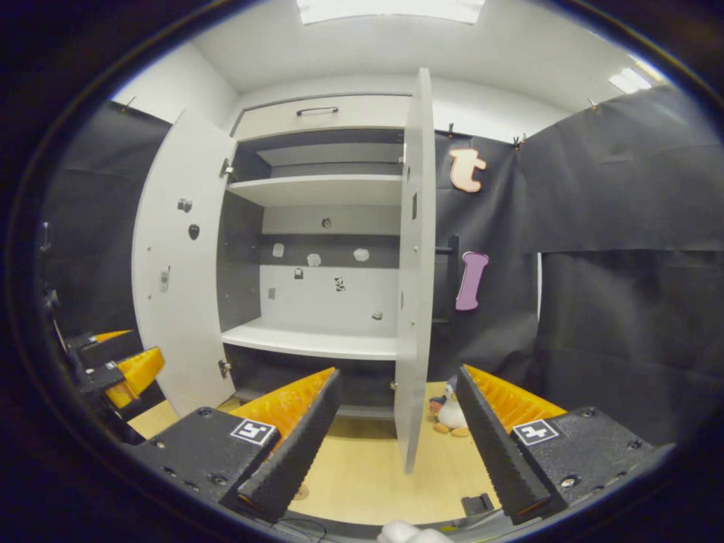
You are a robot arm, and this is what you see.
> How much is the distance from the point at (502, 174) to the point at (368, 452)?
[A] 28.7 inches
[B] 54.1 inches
B
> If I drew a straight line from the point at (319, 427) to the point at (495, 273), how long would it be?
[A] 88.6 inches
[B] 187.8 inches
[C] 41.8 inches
C
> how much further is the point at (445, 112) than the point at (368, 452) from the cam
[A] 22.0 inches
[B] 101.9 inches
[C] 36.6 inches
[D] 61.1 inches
A
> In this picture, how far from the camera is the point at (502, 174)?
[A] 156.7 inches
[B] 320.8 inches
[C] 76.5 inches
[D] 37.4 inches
D
